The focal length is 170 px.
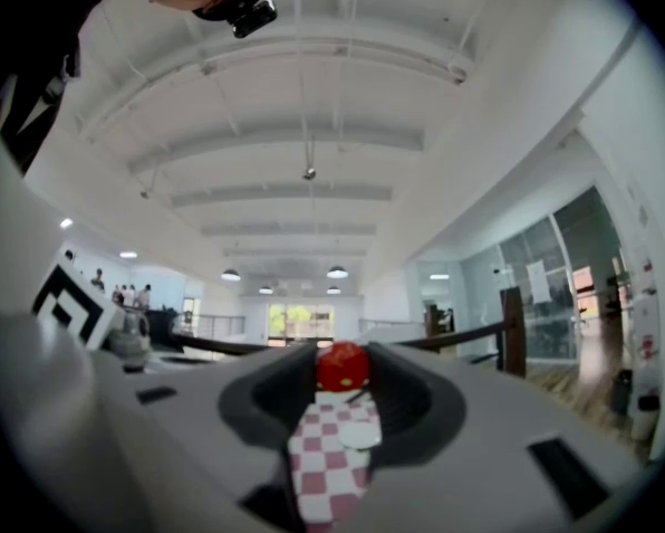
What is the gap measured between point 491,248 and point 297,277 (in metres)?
5.798

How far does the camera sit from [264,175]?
3.038 metres

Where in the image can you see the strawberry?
[343,369]

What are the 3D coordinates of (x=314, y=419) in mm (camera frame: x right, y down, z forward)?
(-85, 645, 568)

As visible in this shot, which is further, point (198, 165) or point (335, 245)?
point (335, 245)

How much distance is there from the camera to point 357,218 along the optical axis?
4.354m

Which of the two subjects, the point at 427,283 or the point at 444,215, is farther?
the point at 427,283

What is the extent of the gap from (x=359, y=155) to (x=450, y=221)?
187.5cm

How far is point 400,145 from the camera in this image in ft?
6.834

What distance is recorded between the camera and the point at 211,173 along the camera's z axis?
9.112ft

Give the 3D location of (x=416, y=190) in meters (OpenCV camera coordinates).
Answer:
(1.415, -1.286, 2.494)

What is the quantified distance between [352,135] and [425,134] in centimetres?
114.7

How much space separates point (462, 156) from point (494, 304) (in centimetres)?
300.5

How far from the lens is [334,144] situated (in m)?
2.191

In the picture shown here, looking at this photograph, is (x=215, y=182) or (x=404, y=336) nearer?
(x=404, y=336)

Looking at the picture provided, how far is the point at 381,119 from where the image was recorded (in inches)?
72.62

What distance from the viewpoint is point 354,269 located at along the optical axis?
625.4cm

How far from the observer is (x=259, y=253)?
557.7cm
